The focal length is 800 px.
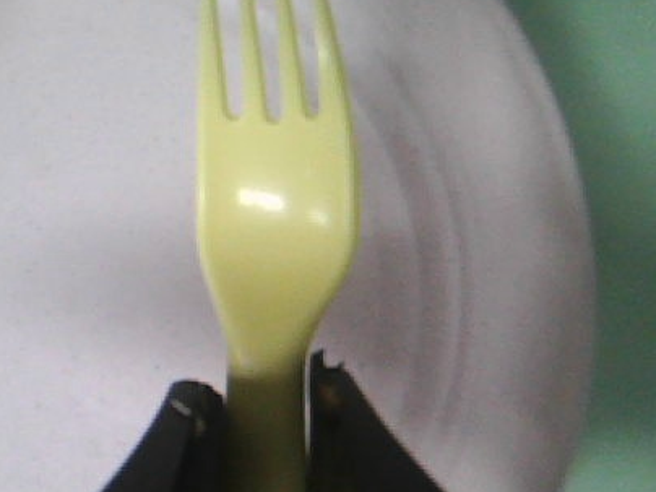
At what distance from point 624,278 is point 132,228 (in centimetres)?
11.2

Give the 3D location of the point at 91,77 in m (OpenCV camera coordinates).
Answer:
(-0.055, -0.040, 0.183)

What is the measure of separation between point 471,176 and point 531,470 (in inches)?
2.42

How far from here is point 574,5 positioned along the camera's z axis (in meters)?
0.182

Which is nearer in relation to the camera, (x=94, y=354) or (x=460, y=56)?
(x=460, y=56)

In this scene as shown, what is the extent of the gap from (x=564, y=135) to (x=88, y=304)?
0.113 m

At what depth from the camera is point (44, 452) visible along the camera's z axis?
7.56 inches

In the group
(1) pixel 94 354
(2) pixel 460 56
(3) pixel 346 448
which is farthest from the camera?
(1) pixel 94 354

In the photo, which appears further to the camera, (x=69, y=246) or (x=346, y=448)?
(x=69, y=246)

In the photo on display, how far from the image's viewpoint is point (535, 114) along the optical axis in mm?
167

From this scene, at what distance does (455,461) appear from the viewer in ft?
0.593

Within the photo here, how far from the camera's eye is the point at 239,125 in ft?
0.397

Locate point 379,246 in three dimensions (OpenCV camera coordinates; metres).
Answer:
(0.012, 0.000, 0.185)

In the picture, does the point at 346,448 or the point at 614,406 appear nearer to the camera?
the point at 346,448

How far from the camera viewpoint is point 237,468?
0.109 meters

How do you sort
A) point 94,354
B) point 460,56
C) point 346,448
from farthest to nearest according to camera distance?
point 94,354
point 460,56
point 346,448

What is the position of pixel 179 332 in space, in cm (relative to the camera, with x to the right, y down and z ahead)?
(-3.5, 2.1, 18.9)

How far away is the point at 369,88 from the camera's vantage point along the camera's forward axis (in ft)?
0.582

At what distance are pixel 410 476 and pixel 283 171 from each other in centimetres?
5.1

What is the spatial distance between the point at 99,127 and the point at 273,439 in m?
0.102

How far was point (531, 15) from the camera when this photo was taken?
0.182 m

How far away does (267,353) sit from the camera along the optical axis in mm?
113

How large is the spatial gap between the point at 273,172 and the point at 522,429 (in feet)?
0.285
